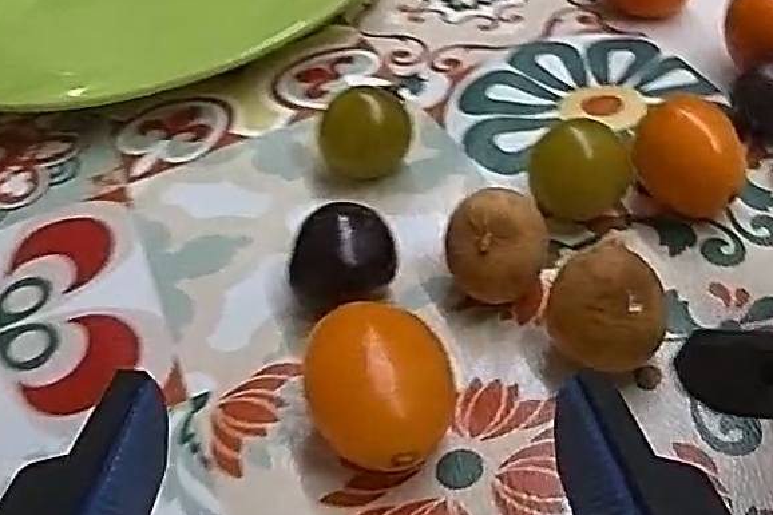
If a horizontal line sweeps down the photo from its top edge, which would it touch first, the small brown round fruit seen at (491,236) or the orange fruit seen at (380,387)?
A: the orange fruit
B: the small brown round fruit
Answer: B: the small brown round fruit
Going from the bottom of the image toward the top, which do you get to later: the small brown round fruit seen at (491,236) or the orange fruit seen at (380,387)?
A: the small brown round fruit
B: the orange fruit
Answer: A: the small brown round fruit
